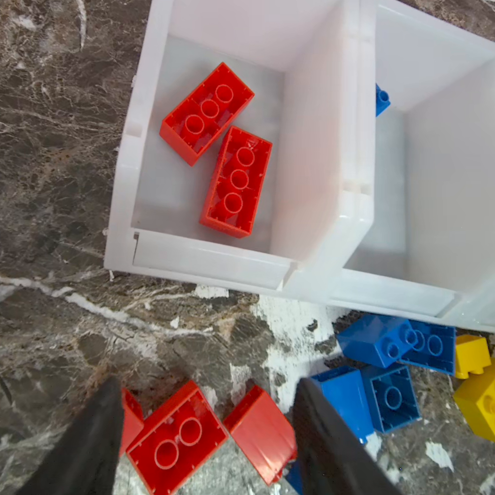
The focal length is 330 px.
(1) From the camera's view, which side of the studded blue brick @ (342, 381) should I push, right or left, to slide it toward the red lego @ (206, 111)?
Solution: right
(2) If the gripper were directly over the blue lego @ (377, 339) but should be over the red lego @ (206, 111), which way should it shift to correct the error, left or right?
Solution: left
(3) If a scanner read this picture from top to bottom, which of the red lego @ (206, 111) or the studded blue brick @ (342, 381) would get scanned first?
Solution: the red lego
